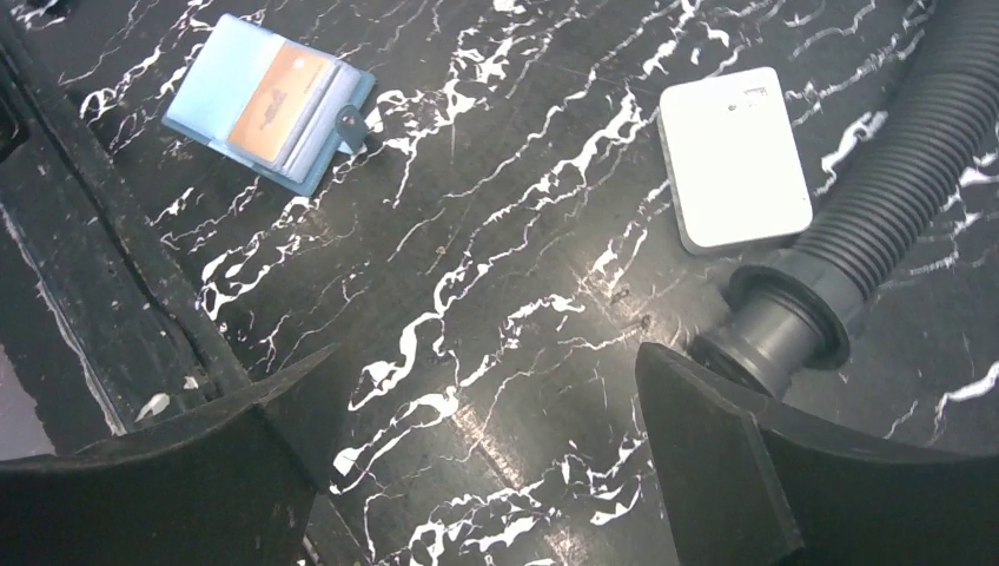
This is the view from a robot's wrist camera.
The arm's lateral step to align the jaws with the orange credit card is 150 mm left.
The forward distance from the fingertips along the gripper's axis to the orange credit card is 276 mm.
